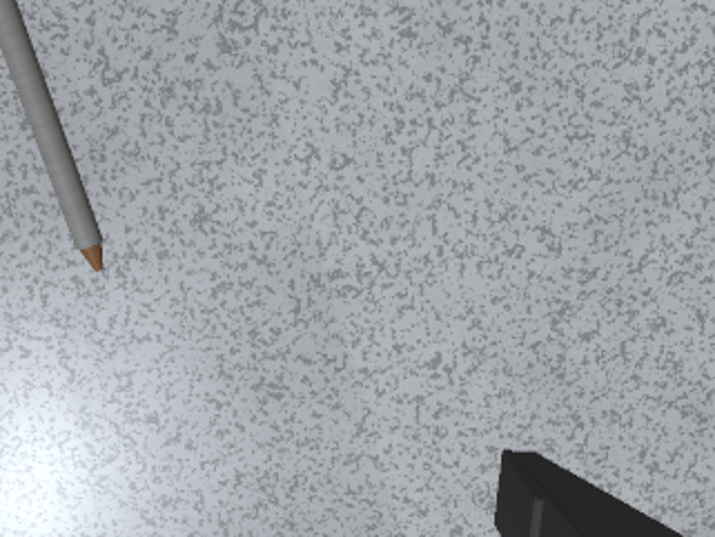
Operator: Distance of the pen at (14, 38) from the lens?
1: 0.402 m
2: 0.231 m
Robot: 2
Operator: How far is the point at (348, 453) from me, looking through this camera?
1: 0.471 m
2: 0.282 m
Robot: 2
Operator: How far away from the viewer does the point at (602, 411) sit?
1: 0.290 m
2: 0.146 m
Robot: 1
Operator: What is the distance between the point at (310, 379) and the pen at (14, 38), measured point to point?
1: 0.057 m
2: 0.264 m
3: 0.122 m
4: 0.026 m
Robot: 3
Operator: Could you tell me how far apart the point at (270, 279) and the point at (181, 183) really are?
1: 0.024 m
2: 0.016 m
3: 0.010 m
4: 0.037 m
Robot: 4
